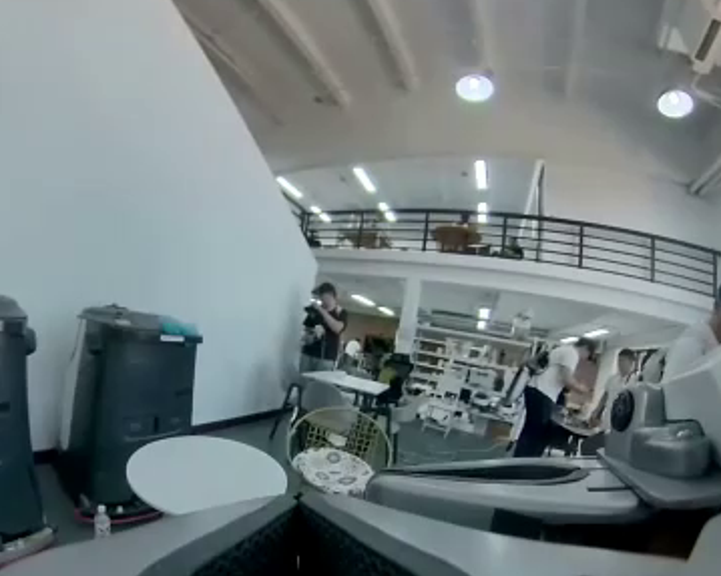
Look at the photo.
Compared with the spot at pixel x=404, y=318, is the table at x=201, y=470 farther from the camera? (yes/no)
No
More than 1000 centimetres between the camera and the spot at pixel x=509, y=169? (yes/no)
No
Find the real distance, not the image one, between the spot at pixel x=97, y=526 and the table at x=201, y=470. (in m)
0.744 metres
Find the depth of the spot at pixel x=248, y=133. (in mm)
Looks like 2648 millimetres.
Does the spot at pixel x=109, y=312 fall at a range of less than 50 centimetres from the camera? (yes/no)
No
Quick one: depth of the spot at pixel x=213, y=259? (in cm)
Around 236.5 centimetres.
